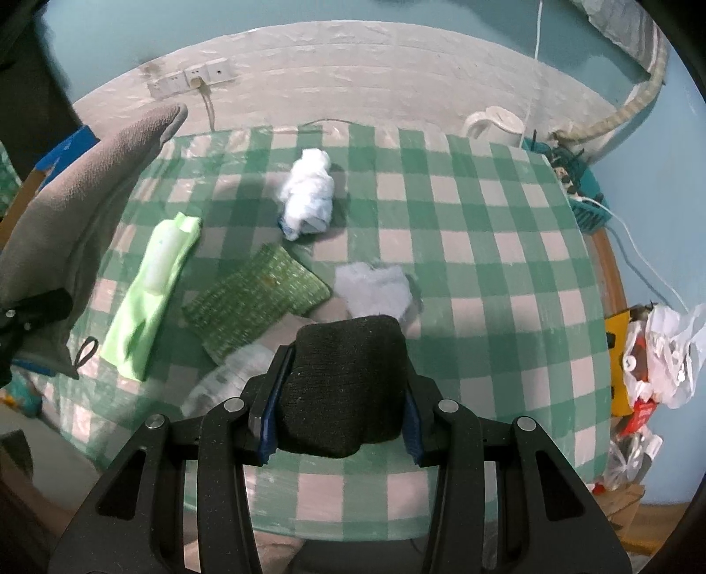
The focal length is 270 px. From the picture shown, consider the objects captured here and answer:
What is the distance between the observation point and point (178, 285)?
8.88 inches

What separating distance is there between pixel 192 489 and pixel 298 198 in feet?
0.820

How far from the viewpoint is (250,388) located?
3.34 inches

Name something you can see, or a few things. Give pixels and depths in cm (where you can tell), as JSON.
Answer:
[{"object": "teal basket", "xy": [584, 190]}, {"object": "light green cloth", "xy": [154, 282], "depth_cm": 21.4}, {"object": "white crumpled cloth", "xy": [308, 194], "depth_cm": 21.3}, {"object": "wall socket strip", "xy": [187, 75], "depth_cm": 57.0}, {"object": "pale grey cloth", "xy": [375, 291], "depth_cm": 18.8}]

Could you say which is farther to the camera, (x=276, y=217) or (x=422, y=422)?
(x=276, y=217)

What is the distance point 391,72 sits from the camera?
1.921 feet

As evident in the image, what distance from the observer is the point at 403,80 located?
1.987ft

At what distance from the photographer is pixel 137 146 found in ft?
0.343

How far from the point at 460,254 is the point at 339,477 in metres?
0.213

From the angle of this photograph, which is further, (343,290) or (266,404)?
(343,290)

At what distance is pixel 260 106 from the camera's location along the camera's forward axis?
2.366 ft

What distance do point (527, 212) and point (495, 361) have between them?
0.174 m

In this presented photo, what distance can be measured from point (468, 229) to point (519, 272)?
67mm

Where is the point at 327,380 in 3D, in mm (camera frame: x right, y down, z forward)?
(-5, 30, 84)

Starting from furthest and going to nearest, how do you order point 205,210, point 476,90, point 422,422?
point 476,90, point 205,210, point 422,422

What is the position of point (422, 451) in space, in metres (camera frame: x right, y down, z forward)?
(0.022, 0.044, 0.061)

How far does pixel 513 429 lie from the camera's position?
0.196 ft

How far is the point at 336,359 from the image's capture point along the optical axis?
88mm
